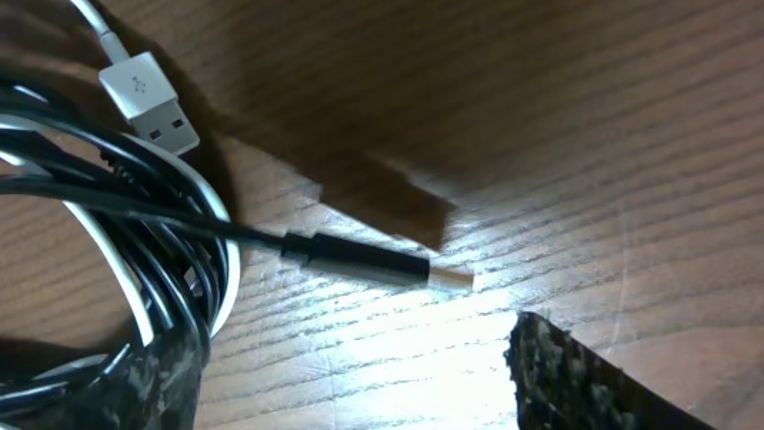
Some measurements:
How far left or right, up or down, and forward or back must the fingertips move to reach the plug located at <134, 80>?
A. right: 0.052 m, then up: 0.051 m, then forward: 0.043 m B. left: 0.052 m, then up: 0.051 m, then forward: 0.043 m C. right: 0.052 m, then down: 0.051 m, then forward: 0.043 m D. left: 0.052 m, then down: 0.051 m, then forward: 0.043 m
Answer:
B
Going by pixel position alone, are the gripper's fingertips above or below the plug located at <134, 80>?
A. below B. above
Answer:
A
